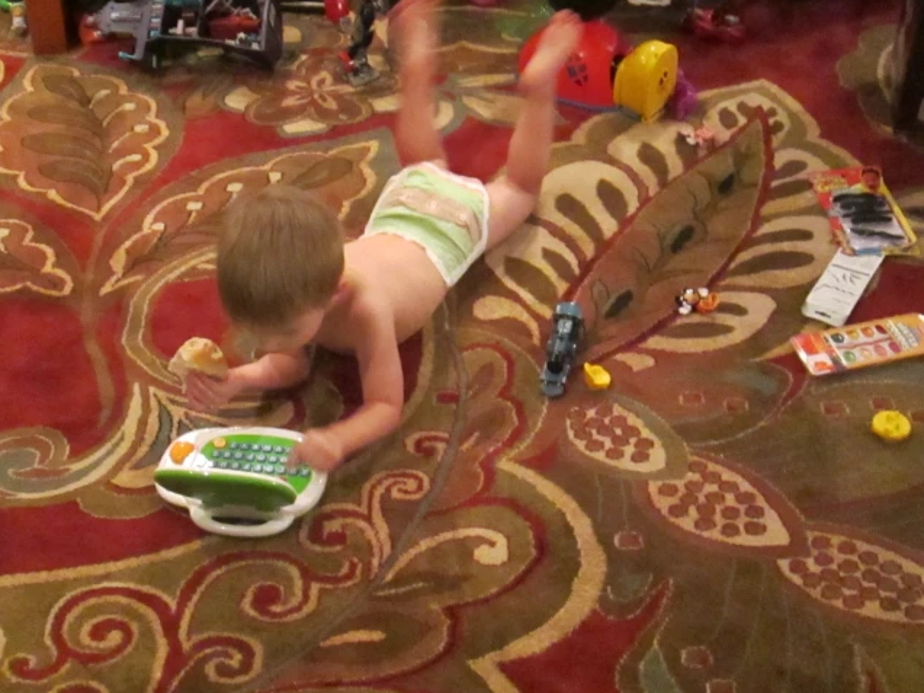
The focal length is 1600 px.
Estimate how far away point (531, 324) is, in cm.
230.3
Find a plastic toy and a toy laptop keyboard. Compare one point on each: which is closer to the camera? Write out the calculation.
Plastic toy: pixel (198, 22), depth ≈ 282.5 cm
Toy laptop keyboard: pixel (238, 480), depth ≈ 202.3 cm
Comparison: 202.3 < 282.5
Closer to the camera: toy laptop keyboard
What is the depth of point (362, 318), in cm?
211.9
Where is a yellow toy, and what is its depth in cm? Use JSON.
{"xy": [647, 79], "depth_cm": 257.4}
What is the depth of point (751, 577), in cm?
201.3
